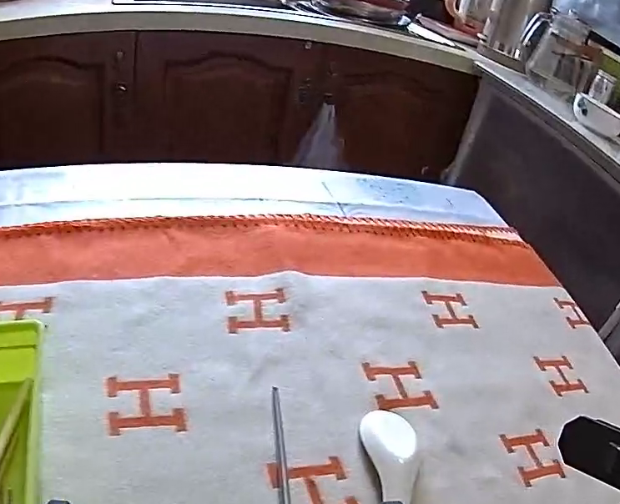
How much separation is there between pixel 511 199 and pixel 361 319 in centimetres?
75.8

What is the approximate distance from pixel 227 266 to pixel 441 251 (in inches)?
8.96

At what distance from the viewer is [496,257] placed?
54.6cm

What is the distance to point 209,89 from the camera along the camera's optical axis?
38.38 inches

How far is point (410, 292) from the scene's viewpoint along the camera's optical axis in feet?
1.457

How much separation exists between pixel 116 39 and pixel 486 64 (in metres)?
0.781

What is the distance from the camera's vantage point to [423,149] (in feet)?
3.945

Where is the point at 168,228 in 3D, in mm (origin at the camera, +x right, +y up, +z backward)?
(-123, 23, -441)

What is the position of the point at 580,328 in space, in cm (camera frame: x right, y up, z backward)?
(28.6, -6.1, -48.2)

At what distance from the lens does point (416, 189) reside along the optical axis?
641 millimetres

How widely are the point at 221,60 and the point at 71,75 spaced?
0.932 feet

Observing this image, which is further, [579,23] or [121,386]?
[579,23]

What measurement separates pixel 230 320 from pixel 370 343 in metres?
0.105

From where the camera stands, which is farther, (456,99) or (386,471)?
(456,99)

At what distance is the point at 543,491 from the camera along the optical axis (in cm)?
30.3

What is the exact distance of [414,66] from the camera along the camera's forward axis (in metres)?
1.070

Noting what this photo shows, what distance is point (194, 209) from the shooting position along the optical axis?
48.0 cm

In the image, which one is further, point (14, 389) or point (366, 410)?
point (366, 410)

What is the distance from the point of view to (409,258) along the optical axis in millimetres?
492

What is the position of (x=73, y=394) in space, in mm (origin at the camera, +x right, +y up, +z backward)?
(-144, -83, -278)

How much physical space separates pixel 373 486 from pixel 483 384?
0.143 meters

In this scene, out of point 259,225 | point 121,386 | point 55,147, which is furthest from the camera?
point 55,147

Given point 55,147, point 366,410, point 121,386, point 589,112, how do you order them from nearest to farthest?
point 121,386, point 366,410, point 589,112, point 55,147
